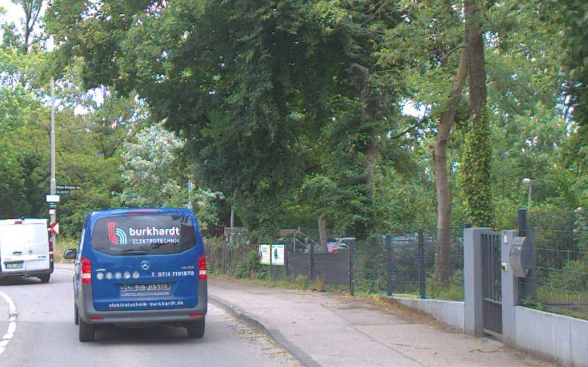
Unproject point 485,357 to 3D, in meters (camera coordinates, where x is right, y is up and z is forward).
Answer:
(2.17, -1.90, 11.94)

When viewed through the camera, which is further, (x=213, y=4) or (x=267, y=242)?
(x=267, y=242)

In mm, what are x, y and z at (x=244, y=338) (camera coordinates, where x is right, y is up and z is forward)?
(-702, -2101, 14581)

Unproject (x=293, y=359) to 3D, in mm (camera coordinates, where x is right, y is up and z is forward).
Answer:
(-14, -1996, 12235)

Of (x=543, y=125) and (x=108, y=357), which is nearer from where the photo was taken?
(x=108, y=357)

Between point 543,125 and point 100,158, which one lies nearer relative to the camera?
point 100,158

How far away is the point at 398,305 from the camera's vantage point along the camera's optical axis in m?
18.6

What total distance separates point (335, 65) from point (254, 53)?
14.3 ft

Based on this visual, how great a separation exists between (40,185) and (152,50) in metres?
31.0

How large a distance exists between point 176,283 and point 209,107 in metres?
15.4

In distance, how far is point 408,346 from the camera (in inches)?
505

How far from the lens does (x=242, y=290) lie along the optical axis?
22.3m

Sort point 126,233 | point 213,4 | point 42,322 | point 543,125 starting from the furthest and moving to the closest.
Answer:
point 543,125 → point 213,4 → point 42,322 → point 126,233

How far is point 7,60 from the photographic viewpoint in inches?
2137

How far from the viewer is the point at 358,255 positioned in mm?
21732

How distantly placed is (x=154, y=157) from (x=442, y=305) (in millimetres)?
33099

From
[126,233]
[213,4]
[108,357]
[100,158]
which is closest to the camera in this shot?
[108,357]

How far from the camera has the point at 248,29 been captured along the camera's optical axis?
2500 centimetres

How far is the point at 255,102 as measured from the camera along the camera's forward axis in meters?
26.1

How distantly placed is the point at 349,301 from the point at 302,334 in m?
5.40

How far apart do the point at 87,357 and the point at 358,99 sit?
15.6 m

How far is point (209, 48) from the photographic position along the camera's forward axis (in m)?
28.1

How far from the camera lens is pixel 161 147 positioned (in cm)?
4811
